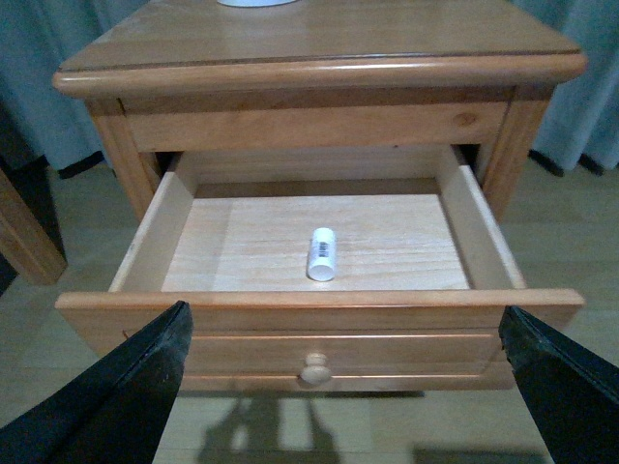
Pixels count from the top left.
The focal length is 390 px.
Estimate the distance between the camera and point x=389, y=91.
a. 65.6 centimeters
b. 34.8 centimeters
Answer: b. 34.8 centimeters
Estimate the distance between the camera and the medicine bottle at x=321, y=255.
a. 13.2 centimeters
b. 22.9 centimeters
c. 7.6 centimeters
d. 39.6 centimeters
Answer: d. 39.6 centimeters
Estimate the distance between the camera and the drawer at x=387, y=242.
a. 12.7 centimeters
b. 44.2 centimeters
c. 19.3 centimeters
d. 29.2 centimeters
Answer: b. 44.2 centimeters
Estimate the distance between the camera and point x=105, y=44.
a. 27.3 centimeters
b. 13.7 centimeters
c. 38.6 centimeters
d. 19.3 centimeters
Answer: c. 38.6 centimeters
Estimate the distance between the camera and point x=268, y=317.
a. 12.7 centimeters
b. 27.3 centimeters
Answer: b. 27.3 centimeters
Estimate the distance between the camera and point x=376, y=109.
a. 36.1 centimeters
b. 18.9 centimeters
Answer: a. 36.1 centimeters
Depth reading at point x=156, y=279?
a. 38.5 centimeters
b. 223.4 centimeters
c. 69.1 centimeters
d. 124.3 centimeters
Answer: a. 38.5 centimeters
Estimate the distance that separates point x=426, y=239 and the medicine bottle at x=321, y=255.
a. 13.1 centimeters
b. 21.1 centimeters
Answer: a. 13.1 centimeters
